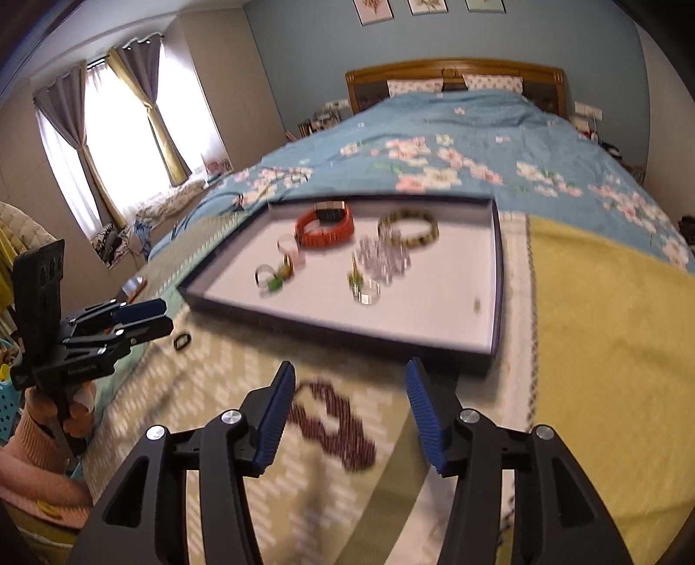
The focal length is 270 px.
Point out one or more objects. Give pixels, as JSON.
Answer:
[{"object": "dark red bead bracelet", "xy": [335, 422]}, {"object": "orange watch", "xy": [326, 228]}, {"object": "clear crystal bracelet", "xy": [385, 259]}, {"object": "black ring", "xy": [181, 341]}, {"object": "yellow blanket", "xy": [608, 326]}, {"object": "green-brown bead bracelet", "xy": [408, 228]}]

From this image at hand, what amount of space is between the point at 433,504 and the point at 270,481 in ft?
0.30

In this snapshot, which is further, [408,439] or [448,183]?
[448,183]

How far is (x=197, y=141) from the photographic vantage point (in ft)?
6.62

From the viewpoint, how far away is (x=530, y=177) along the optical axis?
0.52m

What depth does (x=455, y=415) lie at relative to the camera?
0.251 ft

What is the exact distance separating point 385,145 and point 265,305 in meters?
0.65

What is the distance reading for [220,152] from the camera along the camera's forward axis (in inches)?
80.75

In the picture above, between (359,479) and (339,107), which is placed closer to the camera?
(359,479)

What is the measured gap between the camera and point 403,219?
28.3 cm

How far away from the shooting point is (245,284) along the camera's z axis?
27.0 cm

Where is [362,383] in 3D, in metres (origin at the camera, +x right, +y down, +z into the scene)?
(0.009, 0.052, 0.164)

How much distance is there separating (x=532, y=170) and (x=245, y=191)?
95.2 cm

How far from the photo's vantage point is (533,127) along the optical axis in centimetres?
89.4

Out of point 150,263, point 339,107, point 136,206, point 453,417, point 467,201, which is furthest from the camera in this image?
point 339,107

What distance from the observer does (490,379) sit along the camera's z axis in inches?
5.60

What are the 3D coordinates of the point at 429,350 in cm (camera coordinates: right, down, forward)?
(4.4, 2.7, 13.9)

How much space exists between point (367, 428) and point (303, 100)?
296.8 cm
